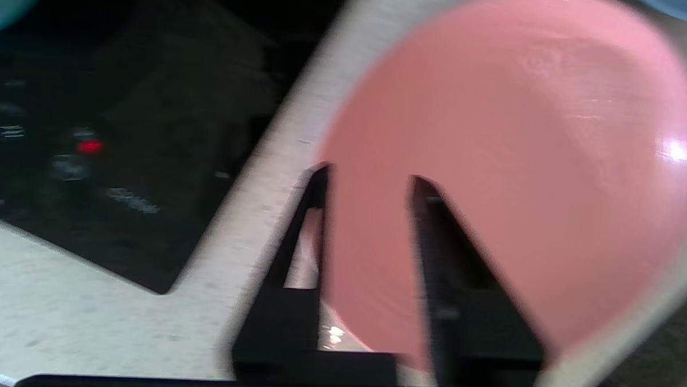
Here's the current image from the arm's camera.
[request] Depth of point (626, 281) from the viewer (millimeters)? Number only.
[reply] 222
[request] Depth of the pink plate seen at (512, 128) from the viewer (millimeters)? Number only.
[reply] 197
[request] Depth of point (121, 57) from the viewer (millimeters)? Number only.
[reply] 168
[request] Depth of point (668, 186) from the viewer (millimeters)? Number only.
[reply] 212
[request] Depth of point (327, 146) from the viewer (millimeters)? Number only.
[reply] 192
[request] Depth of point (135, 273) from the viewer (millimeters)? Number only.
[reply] 196
